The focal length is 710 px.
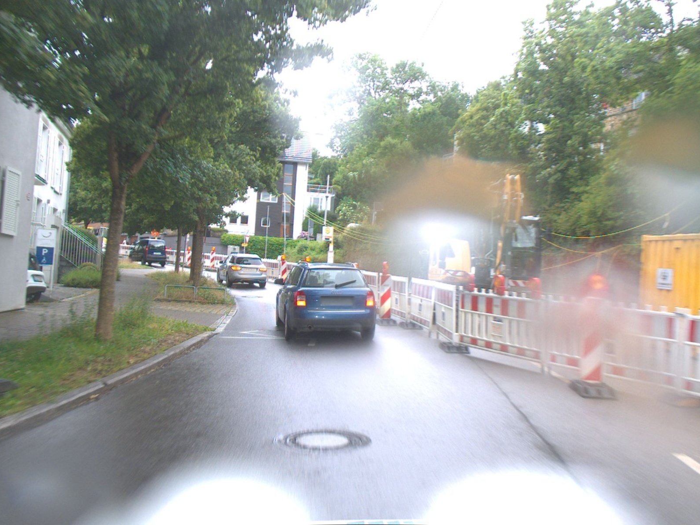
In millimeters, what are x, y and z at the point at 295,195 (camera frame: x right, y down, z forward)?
(-5641, -6645, 73592)

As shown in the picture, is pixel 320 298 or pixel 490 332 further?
pixel 320 298

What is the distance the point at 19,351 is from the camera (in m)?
9.07

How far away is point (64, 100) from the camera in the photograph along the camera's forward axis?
835cm

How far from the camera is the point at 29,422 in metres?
6.40

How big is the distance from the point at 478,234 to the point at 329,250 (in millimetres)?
32308

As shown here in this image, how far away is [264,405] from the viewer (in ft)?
24.7

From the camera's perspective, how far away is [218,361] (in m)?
10.7

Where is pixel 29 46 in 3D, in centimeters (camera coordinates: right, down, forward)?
(-247, -159, 551)

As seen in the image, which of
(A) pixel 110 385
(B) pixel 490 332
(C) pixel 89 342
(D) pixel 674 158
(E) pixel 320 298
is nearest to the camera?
(A) pixel 110 385

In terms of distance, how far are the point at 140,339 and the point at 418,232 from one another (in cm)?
3190

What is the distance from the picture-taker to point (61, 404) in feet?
23.2

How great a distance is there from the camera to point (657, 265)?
14.8 metres

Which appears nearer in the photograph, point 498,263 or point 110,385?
point 110,385

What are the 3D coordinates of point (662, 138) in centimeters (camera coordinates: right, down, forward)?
(848, -320, 1900)

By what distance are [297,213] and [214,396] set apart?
6599cm

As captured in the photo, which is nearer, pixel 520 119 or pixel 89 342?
pixel 89 342

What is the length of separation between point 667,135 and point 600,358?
11724mm

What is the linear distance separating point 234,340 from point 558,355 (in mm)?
6016

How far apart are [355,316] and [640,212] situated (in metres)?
13.6

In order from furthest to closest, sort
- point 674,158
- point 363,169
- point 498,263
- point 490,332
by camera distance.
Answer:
1. point 363,169
2. point 498,263
3. point 674,158
4. point 490,332

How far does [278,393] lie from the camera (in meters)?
8.17

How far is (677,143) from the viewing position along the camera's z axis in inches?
749
